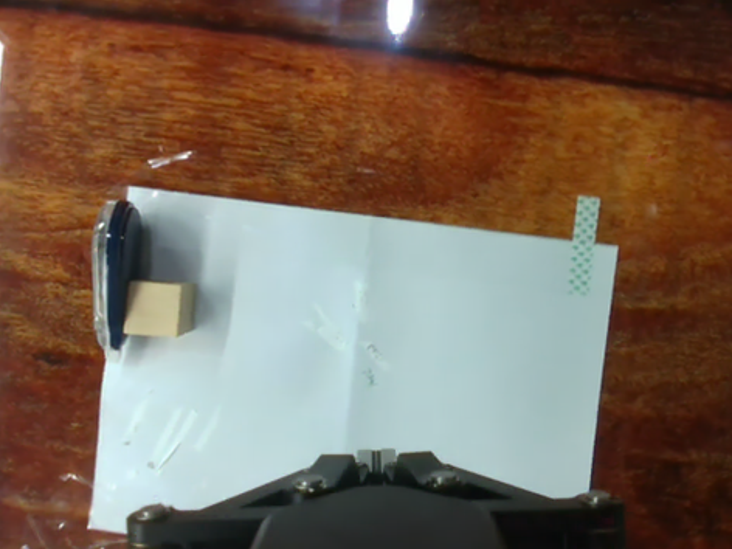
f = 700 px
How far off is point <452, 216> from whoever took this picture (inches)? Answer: about 16.6 in
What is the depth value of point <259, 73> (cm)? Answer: about 42.4 cm
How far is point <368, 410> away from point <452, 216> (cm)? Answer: about 12.8 cm
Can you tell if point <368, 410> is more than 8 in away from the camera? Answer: yes
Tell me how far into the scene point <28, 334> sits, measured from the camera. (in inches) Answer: about 17.1 in
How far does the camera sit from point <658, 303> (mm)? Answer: about 418 mm
